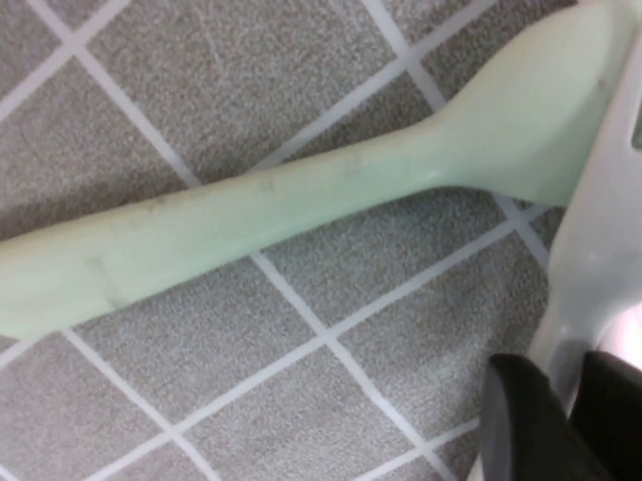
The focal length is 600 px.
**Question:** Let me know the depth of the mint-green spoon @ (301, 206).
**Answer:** 4.1 inches

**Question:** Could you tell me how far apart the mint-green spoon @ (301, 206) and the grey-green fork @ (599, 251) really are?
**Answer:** 2.0 inches

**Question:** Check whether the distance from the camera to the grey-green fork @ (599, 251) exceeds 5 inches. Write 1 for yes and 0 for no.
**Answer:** 0

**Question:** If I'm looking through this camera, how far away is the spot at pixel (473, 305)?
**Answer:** 4.7 inches

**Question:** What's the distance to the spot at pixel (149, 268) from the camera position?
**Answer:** 4.3 inches

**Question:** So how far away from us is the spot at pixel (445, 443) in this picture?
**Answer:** 5.3 inches

